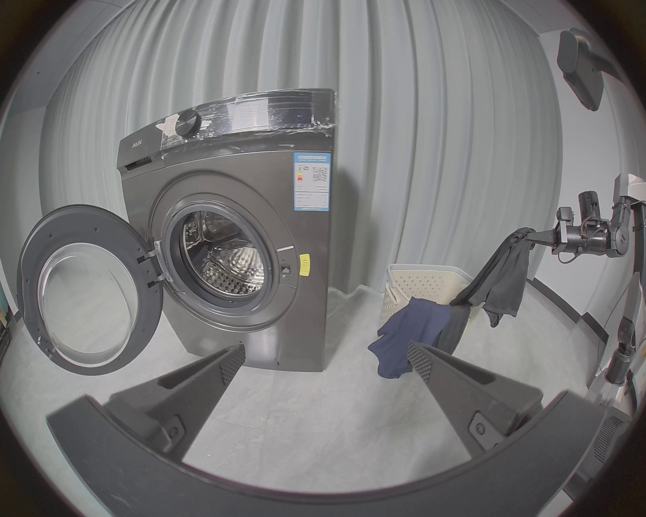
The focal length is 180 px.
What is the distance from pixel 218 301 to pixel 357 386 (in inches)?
22.55

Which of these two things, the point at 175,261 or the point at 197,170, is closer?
the point at 197,170

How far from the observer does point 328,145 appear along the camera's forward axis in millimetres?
283

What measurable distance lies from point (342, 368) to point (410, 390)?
281 millimetres

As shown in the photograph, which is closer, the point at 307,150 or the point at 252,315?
the point at 307,150

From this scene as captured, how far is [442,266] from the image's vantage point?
0.690 m

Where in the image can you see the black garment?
[502, 278]

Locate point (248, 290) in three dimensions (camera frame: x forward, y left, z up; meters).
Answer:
(0.547, 0.247, -0.106)

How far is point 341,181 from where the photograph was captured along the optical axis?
0.839m

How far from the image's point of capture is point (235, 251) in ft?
2.314

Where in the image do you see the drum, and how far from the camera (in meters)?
[224, 259], 0.708 meters

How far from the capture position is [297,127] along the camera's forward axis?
260 mm

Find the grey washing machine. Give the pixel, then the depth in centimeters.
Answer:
[270, 222], 35.5 centimeters

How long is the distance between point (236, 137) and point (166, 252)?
358 millimetres

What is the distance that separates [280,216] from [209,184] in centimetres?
17.6

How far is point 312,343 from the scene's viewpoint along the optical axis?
1.661ft

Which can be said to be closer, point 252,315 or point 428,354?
point 428,354

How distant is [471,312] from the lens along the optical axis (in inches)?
18.63

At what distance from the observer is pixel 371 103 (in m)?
0.629

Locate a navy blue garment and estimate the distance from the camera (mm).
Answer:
[407,330], 475 mm

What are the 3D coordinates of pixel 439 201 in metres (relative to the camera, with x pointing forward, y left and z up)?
(0.895, -0.692, 0.337)
